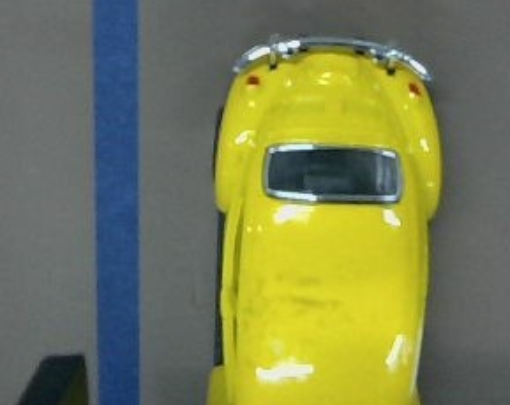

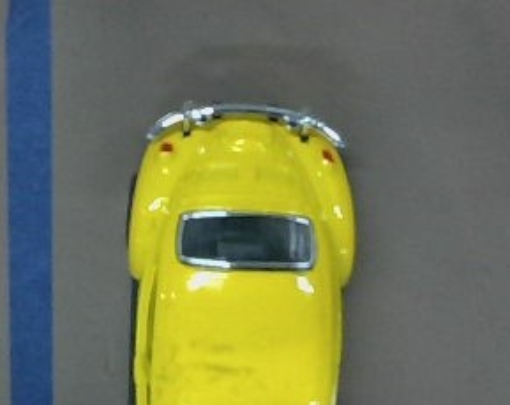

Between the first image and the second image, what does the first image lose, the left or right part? Right.
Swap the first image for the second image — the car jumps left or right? Left.
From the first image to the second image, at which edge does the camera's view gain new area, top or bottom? Top.
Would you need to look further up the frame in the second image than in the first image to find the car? No.
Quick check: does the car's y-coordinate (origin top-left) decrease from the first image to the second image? No.
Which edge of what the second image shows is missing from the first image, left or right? Right.
